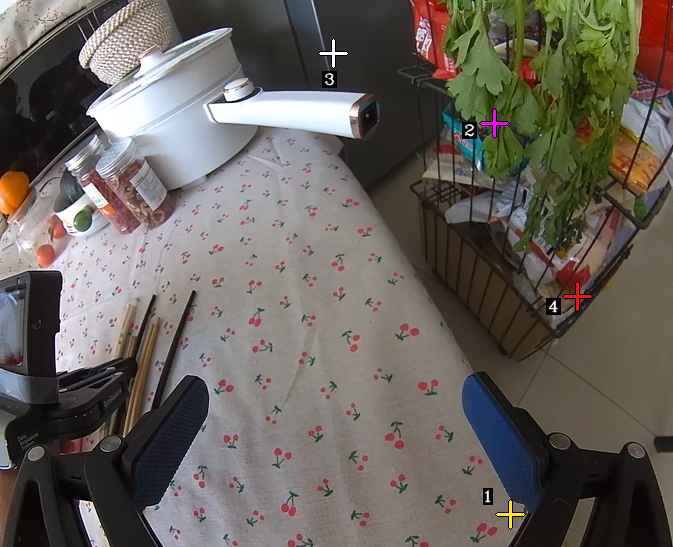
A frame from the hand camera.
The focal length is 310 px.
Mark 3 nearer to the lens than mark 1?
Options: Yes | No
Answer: No
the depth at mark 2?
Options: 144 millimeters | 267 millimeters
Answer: 144 millimeters
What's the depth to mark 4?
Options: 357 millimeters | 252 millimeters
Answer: 252 millimeters
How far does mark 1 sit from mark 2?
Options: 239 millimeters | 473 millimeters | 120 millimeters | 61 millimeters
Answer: 239 millimeters
